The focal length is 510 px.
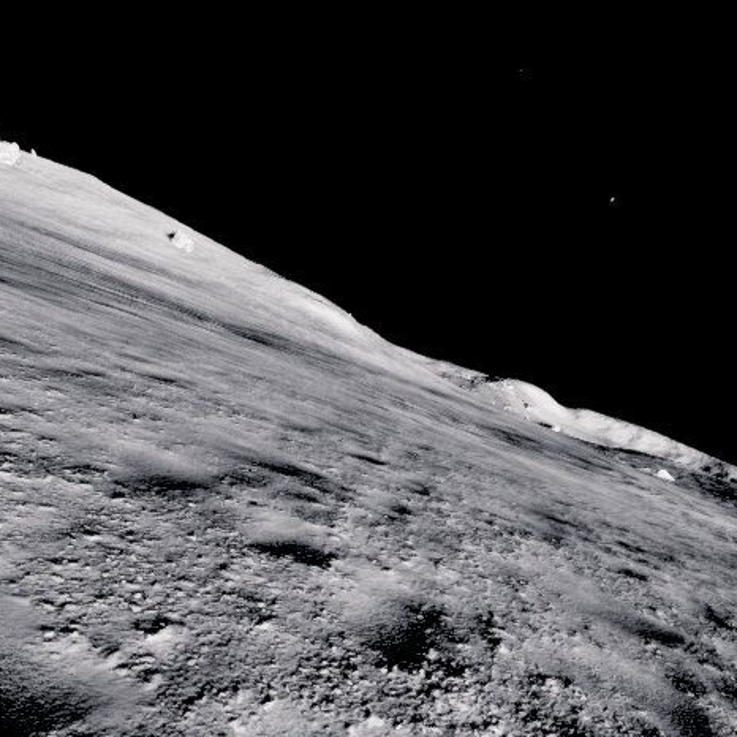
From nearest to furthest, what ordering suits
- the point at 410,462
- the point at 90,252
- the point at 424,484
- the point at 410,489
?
the point at 410,489 → the point at 424,484 → the point at 410,462 → the point at 90,252

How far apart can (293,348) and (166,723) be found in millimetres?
27136

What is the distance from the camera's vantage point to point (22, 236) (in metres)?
28.4

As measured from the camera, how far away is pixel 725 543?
17127 mm

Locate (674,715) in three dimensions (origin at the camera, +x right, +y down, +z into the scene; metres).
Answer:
(2.12, 2.42, 3.38)

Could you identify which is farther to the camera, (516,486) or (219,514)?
(516,486)

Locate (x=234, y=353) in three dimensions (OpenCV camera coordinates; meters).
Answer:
(-3.88, -0.36, 14.55)

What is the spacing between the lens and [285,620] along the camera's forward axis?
8.65ft

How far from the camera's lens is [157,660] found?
198 centimetres

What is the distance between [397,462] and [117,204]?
8183 cm

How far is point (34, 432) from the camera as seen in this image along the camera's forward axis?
3.74 m

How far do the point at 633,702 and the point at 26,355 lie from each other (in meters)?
6.76

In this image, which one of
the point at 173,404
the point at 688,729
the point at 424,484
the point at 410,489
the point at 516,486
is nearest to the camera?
the point at 688,729

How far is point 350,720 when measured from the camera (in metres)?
2.09

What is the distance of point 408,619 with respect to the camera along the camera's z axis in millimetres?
3213

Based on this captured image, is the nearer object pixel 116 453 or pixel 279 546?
pixel 279 546

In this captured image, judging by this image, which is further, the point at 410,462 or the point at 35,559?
the point at 410,462

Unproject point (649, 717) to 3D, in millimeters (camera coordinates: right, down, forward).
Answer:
(1856, 2318, 3212)

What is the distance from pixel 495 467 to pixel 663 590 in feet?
19.5

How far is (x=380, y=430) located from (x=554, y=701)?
8.14 m

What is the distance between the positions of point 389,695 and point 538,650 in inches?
65.4

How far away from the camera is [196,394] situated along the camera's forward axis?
7.30m

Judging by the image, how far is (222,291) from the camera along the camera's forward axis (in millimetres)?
57913
